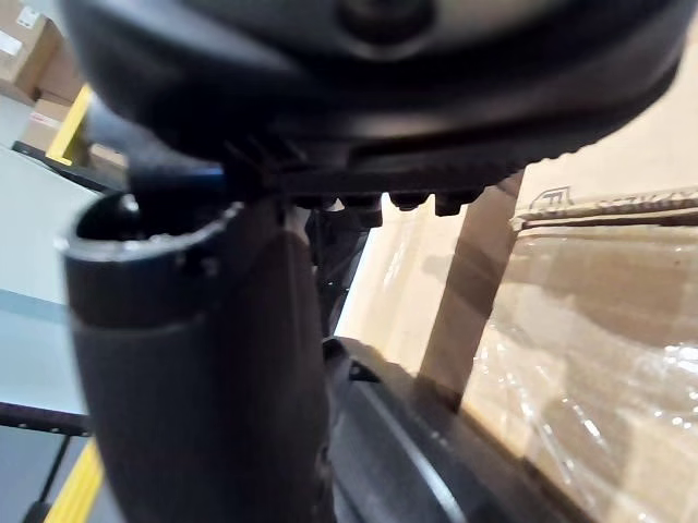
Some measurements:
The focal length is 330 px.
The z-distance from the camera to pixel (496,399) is 18.5 centimetres.
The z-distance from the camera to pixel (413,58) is 4.4 centimetres.
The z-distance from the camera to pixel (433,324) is 23.8 centimetres.
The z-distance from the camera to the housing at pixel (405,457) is 15.7 centimetres.
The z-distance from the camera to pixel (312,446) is 6.6 centimetres.
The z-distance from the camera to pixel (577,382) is 15.2 centimetres.
